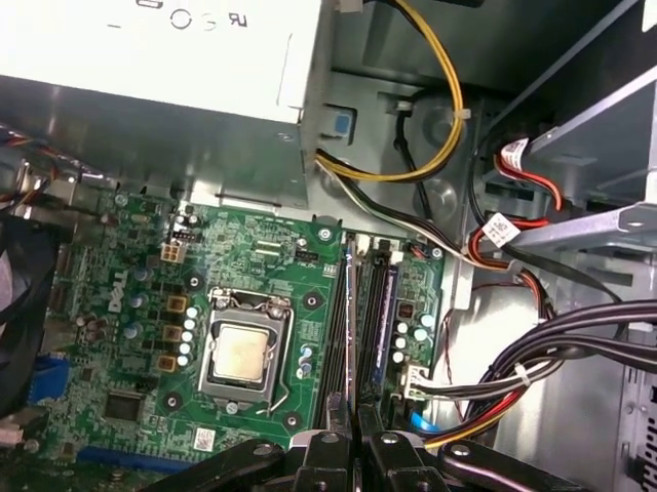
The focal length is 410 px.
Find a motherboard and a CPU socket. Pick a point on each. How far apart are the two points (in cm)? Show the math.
Motherboard: pixel (195, 340), depth ≈ 25.2 cm
CPU socket: pixel (247, 340), depth ≈ 24.9 cm
Gap across the image ≈ 3.3 cm
Depth gap = 25.2 − 24.9 = 0.3 cm
Straight-line distance = √(gap across the image² + depth gap²) = √(3.3² + 0.3²) = 3.3 cm
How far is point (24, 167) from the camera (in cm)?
21.6
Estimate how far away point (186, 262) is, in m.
0.26
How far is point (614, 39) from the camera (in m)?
0.16
